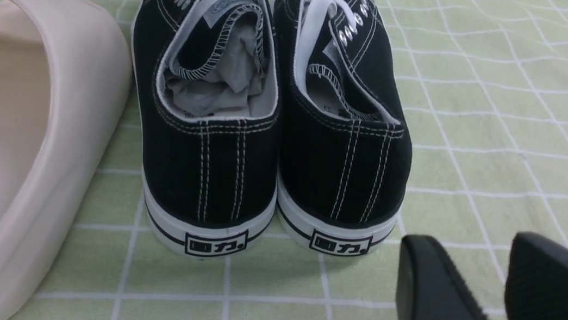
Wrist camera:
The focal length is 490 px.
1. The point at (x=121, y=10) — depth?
about 16.0 in
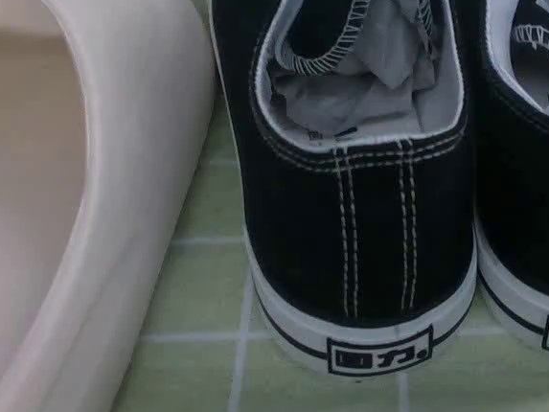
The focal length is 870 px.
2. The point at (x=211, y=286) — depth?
about 11.3 in
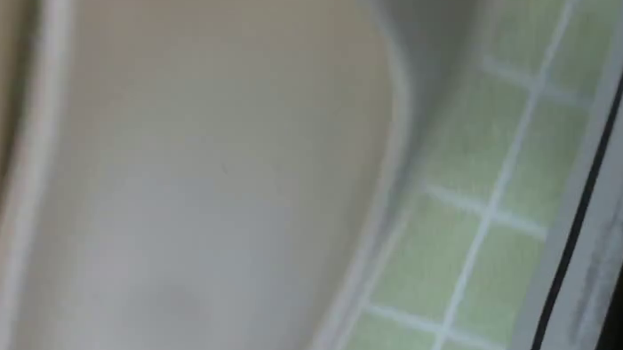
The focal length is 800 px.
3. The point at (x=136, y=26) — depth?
about 8.2 in
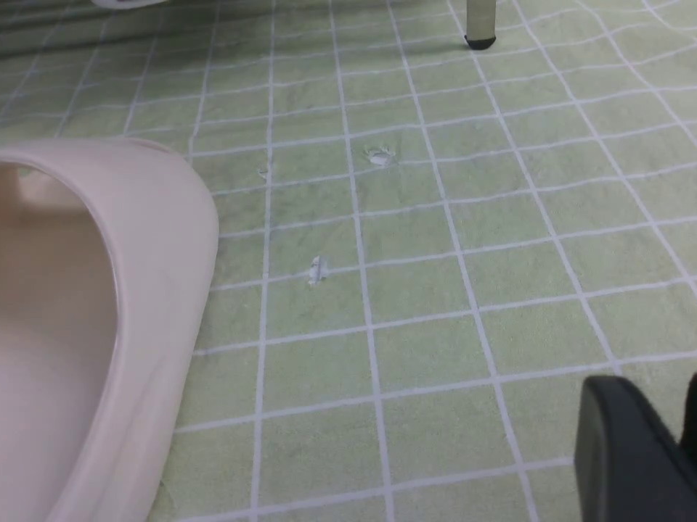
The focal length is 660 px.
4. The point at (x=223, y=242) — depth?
about 13.9 in
